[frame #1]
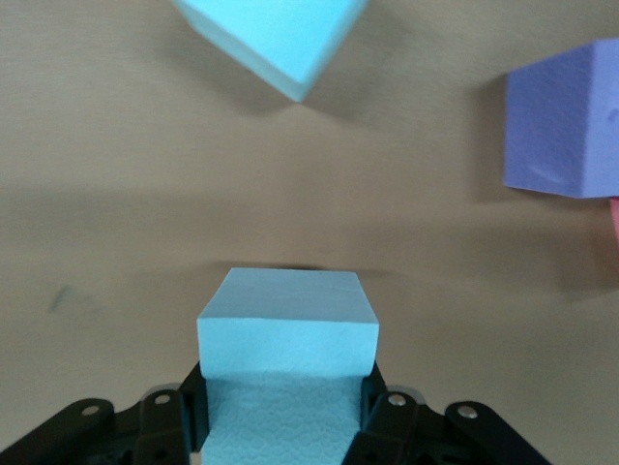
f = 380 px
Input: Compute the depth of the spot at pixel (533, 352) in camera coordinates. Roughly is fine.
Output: Somewhere near 0.23 m.
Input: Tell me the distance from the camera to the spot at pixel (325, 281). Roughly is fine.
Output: About 0.18 m from the camera.
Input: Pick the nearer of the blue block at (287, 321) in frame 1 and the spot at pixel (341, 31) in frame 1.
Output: It's the blue block at (287, 321) in frame 1.
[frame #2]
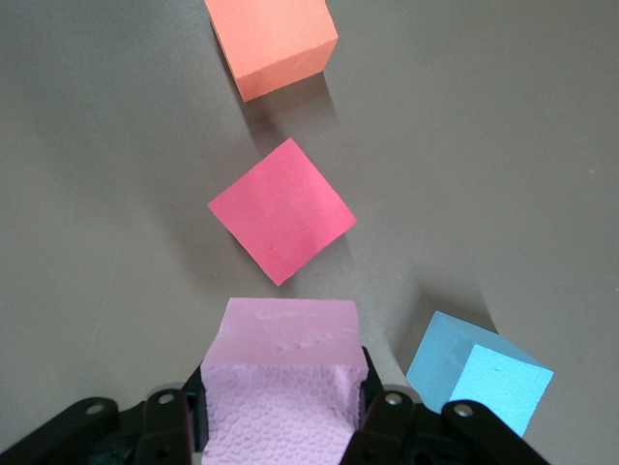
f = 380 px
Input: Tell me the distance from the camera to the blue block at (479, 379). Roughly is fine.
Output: Estimated at 0.24 m.
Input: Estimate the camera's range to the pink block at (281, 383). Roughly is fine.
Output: I'd say 0.13 m.
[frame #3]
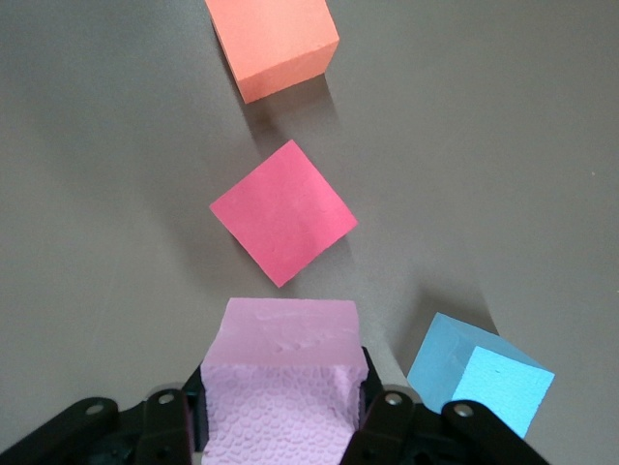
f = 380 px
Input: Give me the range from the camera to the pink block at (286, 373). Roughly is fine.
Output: Around 0.12 m.
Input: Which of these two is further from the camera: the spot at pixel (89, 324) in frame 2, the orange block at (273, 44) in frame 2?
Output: The spot at pixel (89, 324) in frame 2 is farther.
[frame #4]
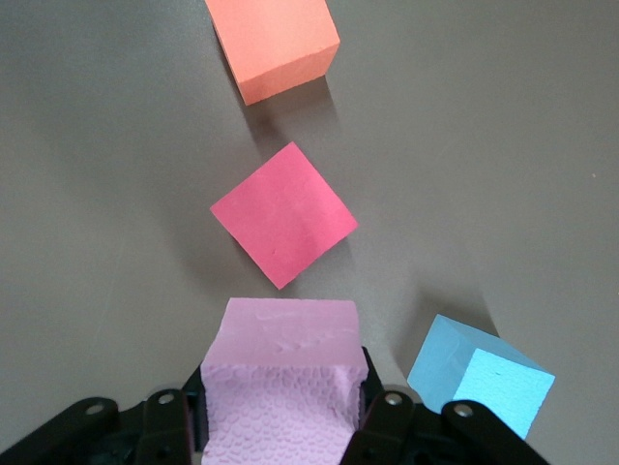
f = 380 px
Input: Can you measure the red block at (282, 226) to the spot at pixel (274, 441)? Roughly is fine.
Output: Best guess: 0.11 m.
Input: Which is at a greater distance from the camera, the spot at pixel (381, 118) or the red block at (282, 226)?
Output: It would be the spot at pixel (381, 118).
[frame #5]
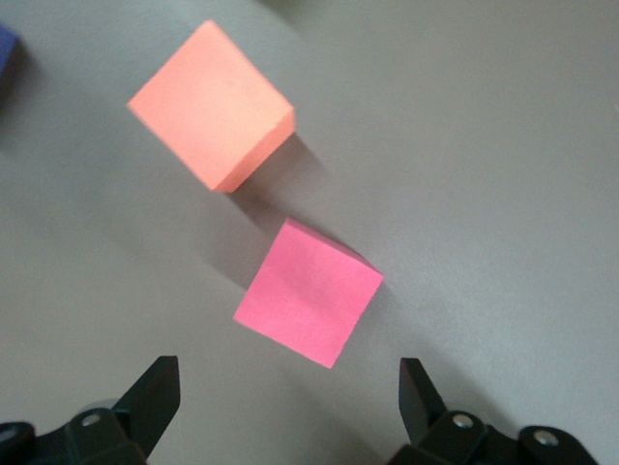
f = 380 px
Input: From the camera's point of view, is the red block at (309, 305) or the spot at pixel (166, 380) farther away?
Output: I think the red block at (309, 305).
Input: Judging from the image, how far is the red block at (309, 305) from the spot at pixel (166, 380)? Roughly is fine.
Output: Approximately 0.08 m.
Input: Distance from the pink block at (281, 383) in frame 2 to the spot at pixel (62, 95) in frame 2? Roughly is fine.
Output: Close to 0.24 m.
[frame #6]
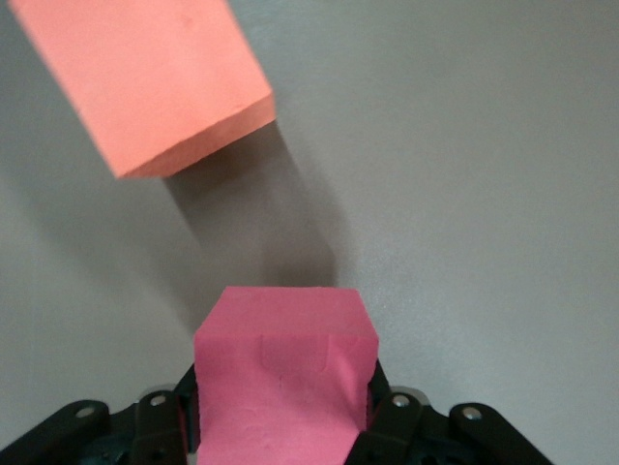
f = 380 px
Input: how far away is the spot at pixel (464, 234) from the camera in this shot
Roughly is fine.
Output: Somewhere near 0.20 m.
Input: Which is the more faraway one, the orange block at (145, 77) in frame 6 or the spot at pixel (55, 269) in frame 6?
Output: I think the spot at pixel (55, 269) in frame 6.
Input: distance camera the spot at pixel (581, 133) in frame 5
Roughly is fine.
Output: Somewhere near 0.25 m.
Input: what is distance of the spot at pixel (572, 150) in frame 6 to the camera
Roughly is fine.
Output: About 0.19 m.
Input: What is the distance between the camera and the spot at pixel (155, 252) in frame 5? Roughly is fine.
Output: The spot at pixel (155, 252) in frame 5 sits about 0.26 m away.
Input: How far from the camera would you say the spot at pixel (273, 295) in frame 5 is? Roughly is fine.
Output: Its depth is about 0.20 m.
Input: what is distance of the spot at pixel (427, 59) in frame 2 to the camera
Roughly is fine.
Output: About 0.26 m.
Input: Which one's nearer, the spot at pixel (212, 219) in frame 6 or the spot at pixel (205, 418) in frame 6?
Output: The closer one is the spot at pixel (205, 418) in frame 6.
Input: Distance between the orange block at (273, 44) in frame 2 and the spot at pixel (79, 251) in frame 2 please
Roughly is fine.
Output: About 0.19 m, straight-line.
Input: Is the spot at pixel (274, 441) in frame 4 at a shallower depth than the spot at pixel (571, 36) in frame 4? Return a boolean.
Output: true
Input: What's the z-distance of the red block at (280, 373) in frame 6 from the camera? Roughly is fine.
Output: Looks like 0.12 m.
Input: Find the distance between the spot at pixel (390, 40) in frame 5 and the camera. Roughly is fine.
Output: About 0.24 m from the camera.
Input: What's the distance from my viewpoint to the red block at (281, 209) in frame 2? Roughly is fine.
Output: 0.21 m.
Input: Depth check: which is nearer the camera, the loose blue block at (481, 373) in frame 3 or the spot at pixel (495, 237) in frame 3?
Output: The loose blue block at (481, 373) in frame 3 is nearer.
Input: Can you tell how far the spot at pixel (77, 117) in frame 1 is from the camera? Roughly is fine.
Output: That's 0.19 m.
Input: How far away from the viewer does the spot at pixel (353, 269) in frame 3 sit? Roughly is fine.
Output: That's 0.28 m.
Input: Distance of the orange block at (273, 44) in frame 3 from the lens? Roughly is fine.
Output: Maybe 0.20 m.
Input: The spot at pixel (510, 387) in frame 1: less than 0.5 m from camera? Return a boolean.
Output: true
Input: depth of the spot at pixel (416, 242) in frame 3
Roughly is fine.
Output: Looks like 0.28 m.
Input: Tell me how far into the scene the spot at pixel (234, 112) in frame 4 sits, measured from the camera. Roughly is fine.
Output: The spot at pixel (234, 112) in frame 4 sits about 0.26 m away.
